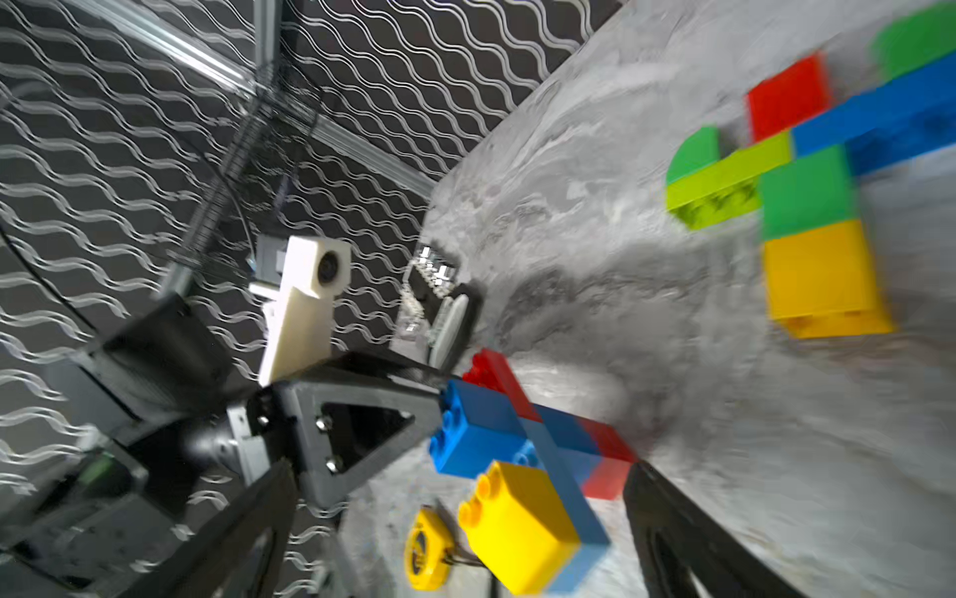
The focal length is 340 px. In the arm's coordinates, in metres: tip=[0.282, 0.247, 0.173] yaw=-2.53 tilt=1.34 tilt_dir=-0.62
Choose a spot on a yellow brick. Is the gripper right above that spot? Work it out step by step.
Yellow brick: pixel (517, 533)
Going straight down, the gripper lands at: (732, 535)
Error right in the picture ≈ -0.024 m
Error up in the picture ≈ -0.006 m
Picture right, in the arm's axes = (cos(yaw), sin(yaw)) = (cos(-2.53), sin(-2.53)) = (-0.819, -0.574)
Picture up, in the arm's axes = (-sin(yaw), cos(yaw)) = (0.574, -0.819)
Move = error right × picture right + error up × picture up = -0.024 × (-0.819, -0.574) + (-0.006) × (0.574, -0.819) = (0.016, 0.019) m
Goal = tip + move = (0.282, 0.247) + (0.016, 0.019) = (0.298, 0.266) m
Distance to move = √(0.016² + 0.019²) = 0.025 m
Lined up (within 0.02 m)? 0.025 ≥ 0.02, so no
